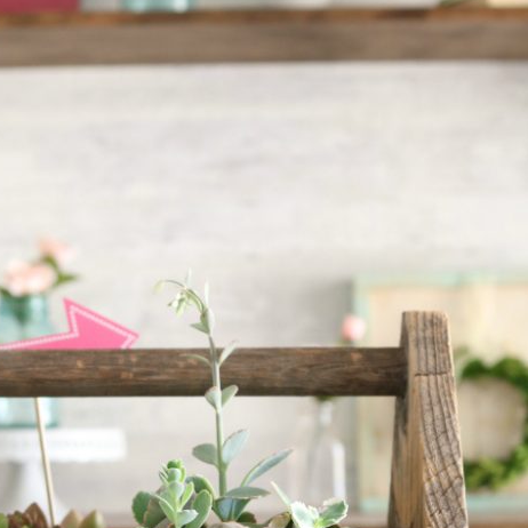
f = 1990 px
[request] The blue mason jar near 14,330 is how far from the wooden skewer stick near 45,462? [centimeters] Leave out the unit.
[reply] 142.9
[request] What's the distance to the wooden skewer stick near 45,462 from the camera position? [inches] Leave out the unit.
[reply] 47.6
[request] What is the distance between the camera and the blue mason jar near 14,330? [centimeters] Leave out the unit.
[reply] 262.2
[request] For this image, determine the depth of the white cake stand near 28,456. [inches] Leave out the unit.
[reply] 94.7
